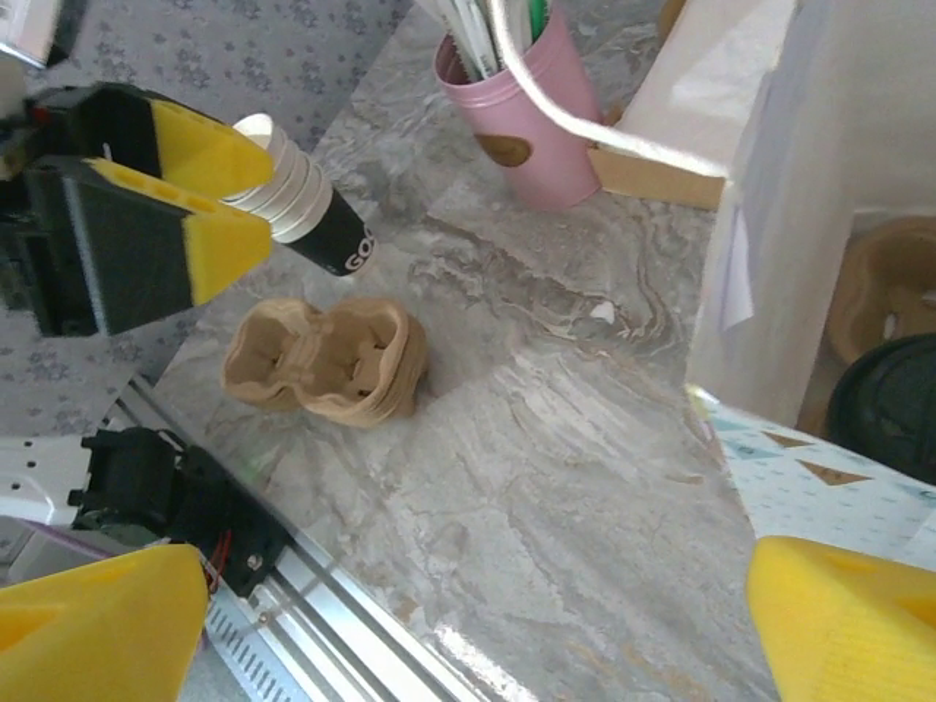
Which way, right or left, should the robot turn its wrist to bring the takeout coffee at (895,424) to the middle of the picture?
right

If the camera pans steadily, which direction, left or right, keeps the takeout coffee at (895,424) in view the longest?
right

